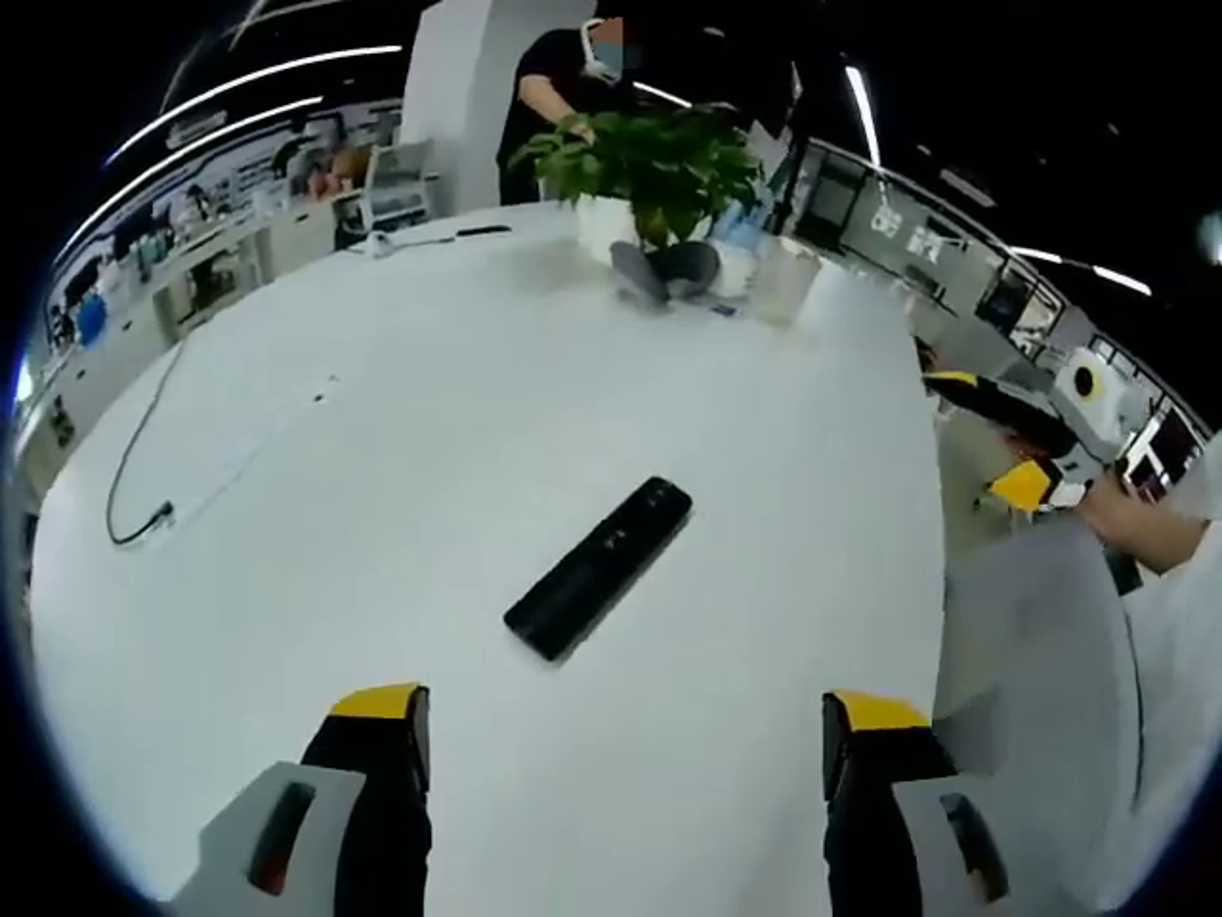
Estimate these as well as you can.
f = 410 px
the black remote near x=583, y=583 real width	0.04 m.
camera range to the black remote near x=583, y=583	0.23 m.
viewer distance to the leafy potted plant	0.43 m.
